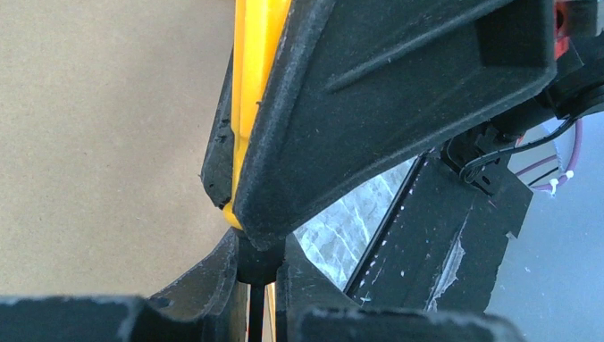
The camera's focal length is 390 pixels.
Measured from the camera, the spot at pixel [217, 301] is 0.08 m away.
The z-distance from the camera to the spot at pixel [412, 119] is 0.09 m.
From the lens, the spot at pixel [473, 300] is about 0.34 m away.
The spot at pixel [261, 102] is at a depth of 0.08 m.
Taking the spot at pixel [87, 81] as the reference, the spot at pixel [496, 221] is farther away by 0.12 m.
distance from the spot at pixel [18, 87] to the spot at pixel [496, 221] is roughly 0.42 m
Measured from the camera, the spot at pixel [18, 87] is 0.25 m away.
